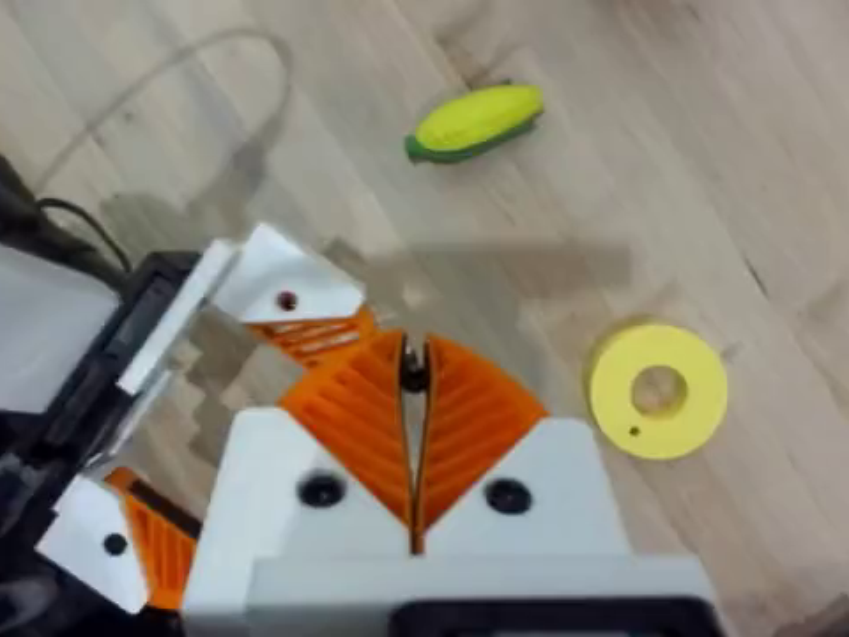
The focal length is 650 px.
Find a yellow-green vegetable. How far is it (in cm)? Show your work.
Position in the image: (476, 121)
Edges: (405, 150), (541, 96)
Size in the image = sqrt((541 - 405)^2 + (150 - 96)^2) = 146 px
True size: about 9.1 cm
Depth = focal length * true size / size in the image = 650 * 9.1 / 146 = 40.5 cm
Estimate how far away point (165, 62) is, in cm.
43.4
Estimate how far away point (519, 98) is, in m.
0.40
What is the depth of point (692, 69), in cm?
42.0
